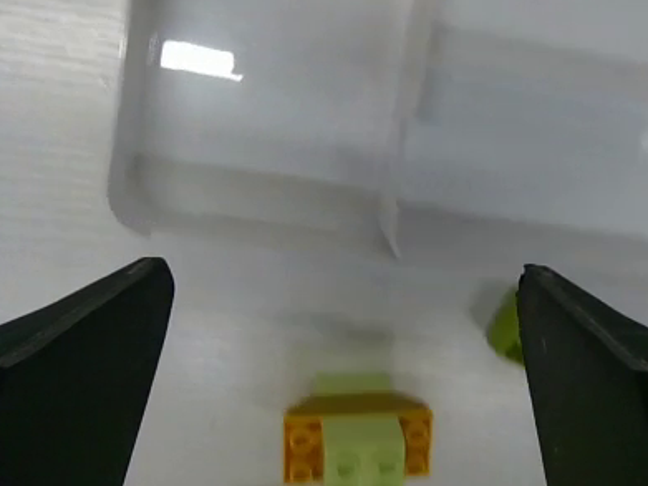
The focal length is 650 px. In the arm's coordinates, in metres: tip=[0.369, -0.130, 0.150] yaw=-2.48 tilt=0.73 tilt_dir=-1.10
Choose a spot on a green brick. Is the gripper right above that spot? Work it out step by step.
Green brick: at (365, 453)
Going straight down, the gripper lands at: (298, 188)
Gap right in the image: about 0.021 m
Gap up in the image: about -0.097 m
Image right, in the arm's axes = (cos(yaw), sin(yaw)) = (cos(-2.48), sin(-2.48)) = (-0.789, -0.614)
Image up, in the arm's axes = (-sin(yaw), cos(yaw)) = (0.614, -0.789)
Move = gap right * image right + gap up * image up = 0.021 * (-0.789, -0.614) + (-0.097) * (0.614, -0.789) = (-0.076, 0.064) m
Target = tip + move = (0.369, -0.130) + (-0.076, 0.064) = (0.293, -0.066) m
Length of the move = sqrt((-0.076)^2 + 0.064^2) = 0.099 m
Lined up (within 0.02 m)? 0.099 >= 0.02, so no
